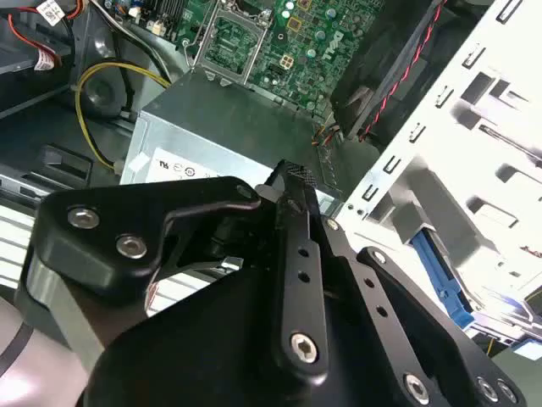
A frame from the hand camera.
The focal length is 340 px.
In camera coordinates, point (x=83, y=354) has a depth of 66 millimetres.
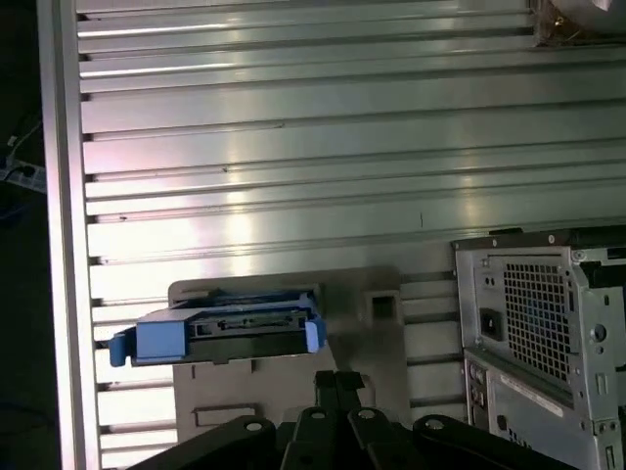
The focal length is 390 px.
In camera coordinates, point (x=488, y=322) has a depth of 335 millimetres.
